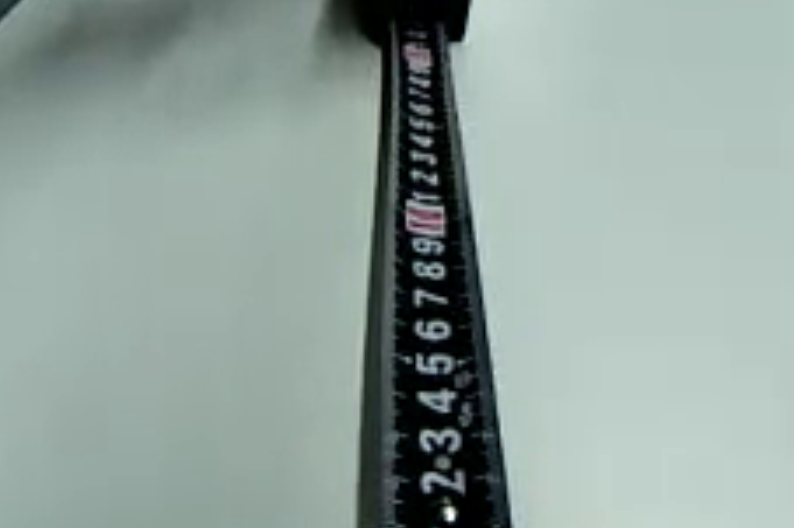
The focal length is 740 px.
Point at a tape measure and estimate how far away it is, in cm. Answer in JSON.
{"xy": [431, 403], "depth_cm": 14.3}
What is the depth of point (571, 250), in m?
0.20
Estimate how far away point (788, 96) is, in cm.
26.8
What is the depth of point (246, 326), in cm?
18.3
